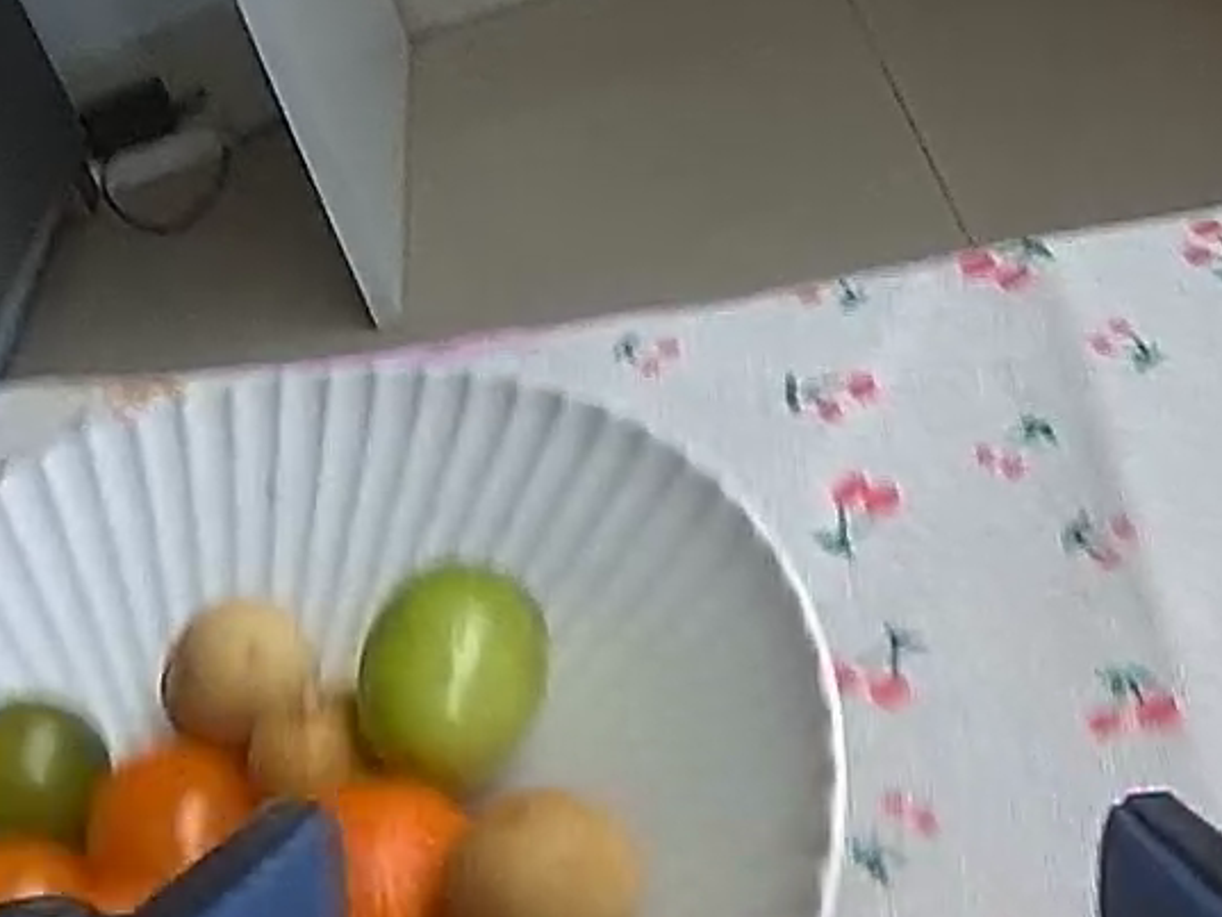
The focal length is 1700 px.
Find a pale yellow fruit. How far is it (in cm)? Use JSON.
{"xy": [551, 877], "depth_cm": 19.9}
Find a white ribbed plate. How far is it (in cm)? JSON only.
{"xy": [310, 485], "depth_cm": 28.9}
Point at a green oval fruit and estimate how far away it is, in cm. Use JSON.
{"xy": [32, 763], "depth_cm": 25.1}
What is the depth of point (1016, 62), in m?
1.051
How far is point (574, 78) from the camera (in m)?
1.172
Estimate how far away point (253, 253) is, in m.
1.089
